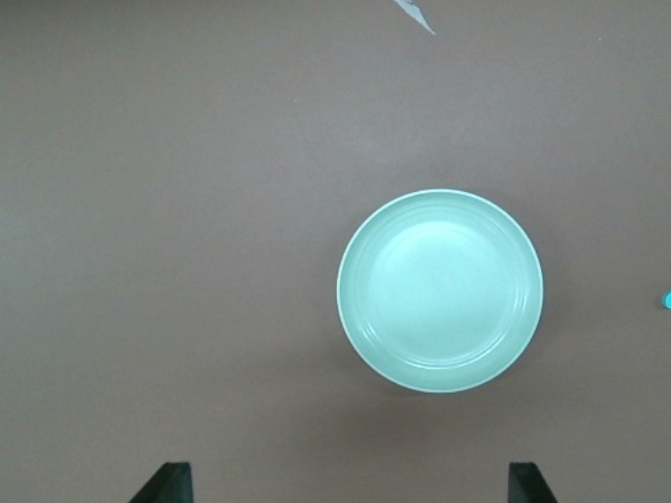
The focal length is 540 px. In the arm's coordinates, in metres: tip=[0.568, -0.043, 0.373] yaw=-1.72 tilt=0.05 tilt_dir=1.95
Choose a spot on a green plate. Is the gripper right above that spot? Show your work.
Green plate: pixel (441, 279)
Spot straight below the gripper: (393, 290)
Gap right in the picture: about 0.048 m
Gap up in the picture: about 0.010 m
Picture right, in the arm's axes = (cos(yaw), sin(yaw)) = (cos(-1.72), sin(-1.72)) = (-0.149, -0.989)
Picture up, in the arm's axes = (-sin(yaw), cos(yaw)) = (0.989, -0.149)
Move = gap right * picture right + gap up * picture up = 0.048 * (-0.149, -0.989) + 0.010 * (0.989, -0.149) = (0.003, -0.049) m
Goal = tip + move = (0.568, -0.043) + (0.003, -0.049) = (0.571, -0.092) m
Distance to move = sqrt(0.003^2 + (-0.049)^2) = 0.049 m
Lined up (within 0.02 m)? 0.049 >= 0.02, so no
